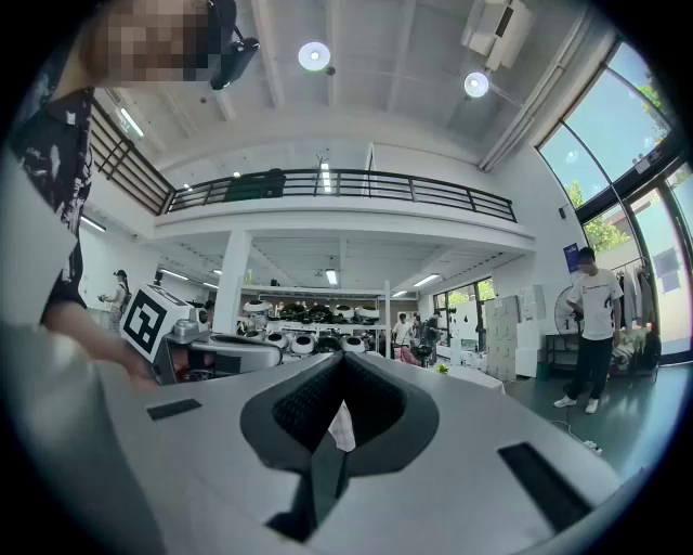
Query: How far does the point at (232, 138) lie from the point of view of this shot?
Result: 293 centimetres
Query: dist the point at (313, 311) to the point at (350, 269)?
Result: 254 centimetres
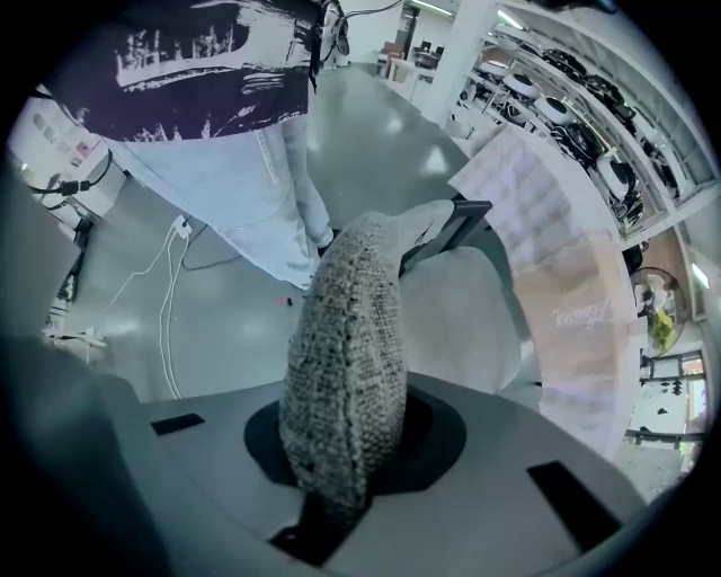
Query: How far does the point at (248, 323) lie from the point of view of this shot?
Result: 74 centimetres
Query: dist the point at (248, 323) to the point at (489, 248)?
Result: 157 centimetres
